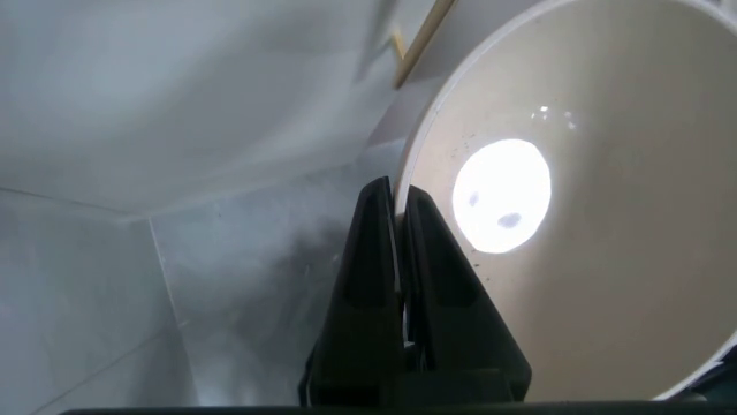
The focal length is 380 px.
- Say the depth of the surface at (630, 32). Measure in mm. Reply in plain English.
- Relative to the camera, the surface at (630, 32) sits at a depth of 120 millimetres.
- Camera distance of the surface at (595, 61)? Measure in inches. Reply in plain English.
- The distance between the lens and the surface at (595, 61) is 5.2 inches.
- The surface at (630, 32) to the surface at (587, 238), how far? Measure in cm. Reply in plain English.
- Measured point to point, the surface at (630, 32) and the surface at (587, 238) are 8.5 centimetres apart.
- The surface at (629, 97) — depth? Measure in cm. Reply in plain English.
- The camera is separated from the surface at (629, 97) by 14.1 centimetres.
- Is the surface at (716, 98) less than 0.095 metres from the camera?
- no
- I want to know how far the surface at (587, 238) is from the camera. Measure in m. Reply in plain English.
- The camera is separated from the surface at (587, 238) by 0.166 metres.
